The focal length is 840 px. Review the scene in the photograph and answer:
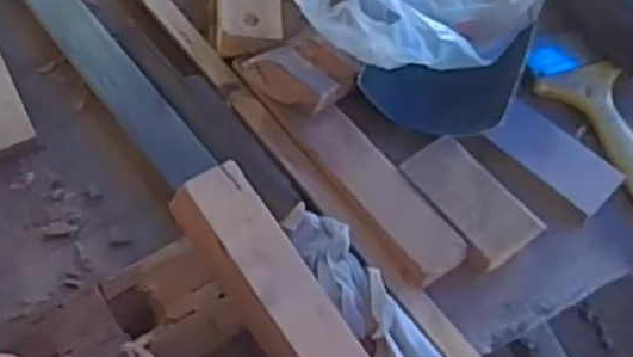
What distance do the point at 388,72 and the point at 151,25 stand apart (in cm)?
17.3

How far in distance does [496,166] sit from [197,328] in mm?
229

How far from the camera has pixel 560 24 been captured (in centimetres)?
63.0

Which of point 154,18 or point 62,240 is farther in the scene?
point 154,18

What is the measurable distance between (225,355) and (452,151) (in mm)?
202

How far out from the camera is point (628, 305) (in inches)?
51.09

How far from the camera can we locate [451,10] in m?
0.623

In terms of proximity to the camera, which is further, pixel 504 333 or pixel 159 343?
pixel 504 333

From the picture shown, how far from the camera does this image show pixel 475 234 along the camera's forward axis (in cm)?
53.2

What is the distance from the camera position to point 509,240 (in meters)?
0.535

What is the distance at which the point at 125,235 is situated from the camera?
0.527 metres

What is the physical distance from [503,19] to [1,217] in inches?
14.75

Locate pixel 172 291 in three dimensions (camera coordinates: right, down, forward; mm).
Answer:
(-86, 67, 493)

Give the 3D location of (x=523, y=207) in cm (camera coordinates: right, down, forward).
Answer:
(13.0, 1.8, 55.2)

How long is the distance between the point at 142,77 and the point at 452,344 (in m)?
0.268

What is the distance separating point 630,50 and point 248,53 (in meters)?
0.266

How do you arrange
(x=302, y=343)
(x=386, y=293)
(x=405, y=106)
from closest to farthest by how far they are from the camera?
(x=302, y=343) → (x=386, y=293) → (x=405, y=106)

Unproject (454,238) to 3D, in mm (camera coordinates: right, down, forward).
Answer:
(83, 36, 527)

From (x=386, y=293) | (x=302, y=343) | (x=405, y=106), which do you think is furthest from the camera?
(x=405, y=106)

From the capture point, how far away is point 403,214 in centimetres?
53.9

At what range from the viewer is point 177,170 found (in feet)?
1.788

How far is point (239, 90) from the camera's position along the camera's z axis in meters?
0.584

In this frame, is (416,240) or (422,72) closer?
(416,240)
